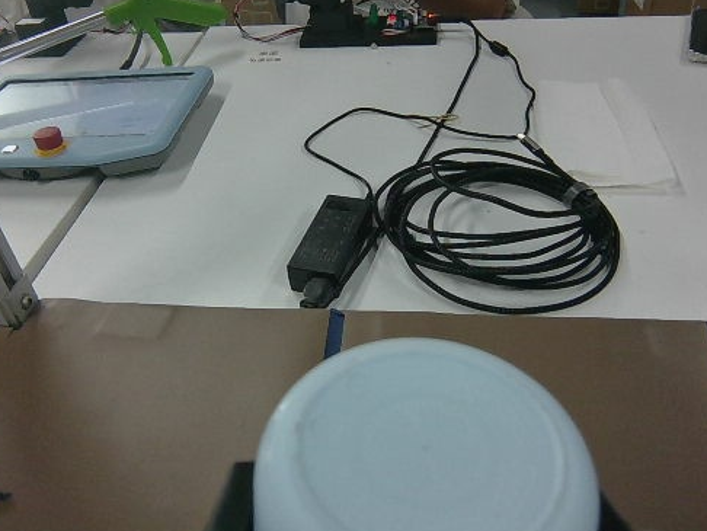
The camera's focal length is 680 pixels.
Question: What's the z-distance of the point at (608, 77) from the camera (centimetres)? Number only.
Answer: 82.6

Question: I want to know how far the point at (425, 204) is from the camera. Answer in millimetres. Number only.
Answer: 649

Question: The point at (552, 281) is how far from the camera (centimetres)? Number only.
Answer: 56.0

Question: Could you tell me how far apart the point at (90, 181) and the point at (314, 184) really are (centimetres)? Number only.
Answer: 24.8

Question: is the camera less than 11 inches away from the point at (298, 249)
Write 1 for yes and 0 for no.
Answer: 0

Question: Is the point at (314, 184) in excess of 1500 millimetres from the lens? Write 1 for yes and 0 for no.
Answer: 0

